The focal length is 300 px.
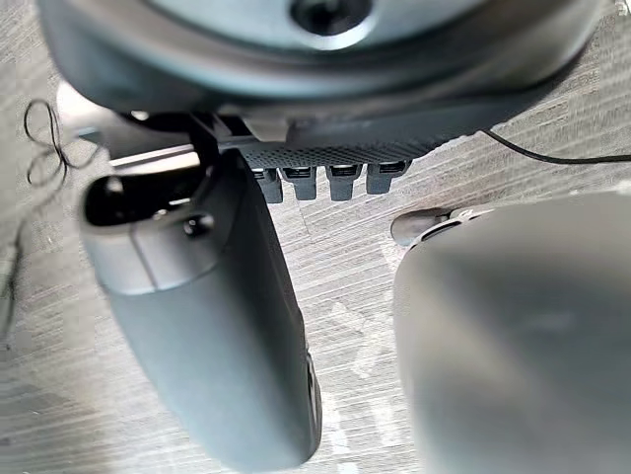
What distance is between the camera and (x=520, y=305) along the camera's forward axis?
0.129 metres

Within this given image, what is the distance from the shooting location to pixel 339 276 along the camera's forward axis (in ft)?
2.211

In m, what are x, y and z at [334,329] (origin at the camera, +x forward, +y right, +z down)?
(0.695, 0.031, 0.205)

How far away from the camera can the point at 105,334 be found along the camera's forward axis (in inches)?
34.16

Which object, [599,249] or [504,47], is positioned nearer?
[504,47]

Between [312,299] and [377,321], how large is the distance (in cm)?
15.6

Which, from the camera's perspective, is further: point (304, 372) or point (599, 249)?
point (599, 249)

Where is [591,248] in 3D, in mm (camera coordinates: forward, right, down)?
(138, 126, 3)

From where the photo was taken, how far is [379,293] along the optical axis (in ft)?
2.153

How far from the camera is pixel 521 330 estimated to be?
12.0 cm

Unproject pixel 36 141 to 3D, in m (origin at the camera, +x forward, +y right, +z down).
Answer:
(0.849, -0.825, -0.289)

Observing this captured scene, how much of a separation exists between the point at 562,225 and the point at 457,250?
5.3cm

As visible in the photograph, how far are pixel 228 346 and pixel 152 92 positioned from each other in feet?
0.156

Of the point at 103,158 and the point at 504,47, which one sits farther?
the point at 103,158

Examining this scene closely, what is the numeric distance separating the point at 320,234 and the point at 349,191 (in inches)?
21.53

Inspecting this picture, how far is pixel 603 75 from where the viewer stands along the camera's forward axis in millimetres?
528

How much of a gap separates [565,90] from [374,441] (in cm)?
84.2

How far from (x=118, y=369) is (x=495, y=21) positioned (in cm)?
111.4

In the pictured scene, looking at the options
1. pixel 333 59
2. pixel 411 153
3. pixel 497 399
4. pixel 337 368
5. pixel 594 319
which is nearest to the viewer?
pixel 333 59

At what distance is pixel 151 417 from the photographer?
863 millimetres

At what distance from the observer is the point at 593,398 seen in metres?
0.128

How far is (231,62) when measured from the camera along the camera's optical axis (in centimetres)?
4.5

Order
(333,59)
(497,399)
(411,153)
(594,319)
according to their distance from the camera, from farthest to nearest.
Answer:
(497,399)
(594,319)
(411,153)
(333,59)
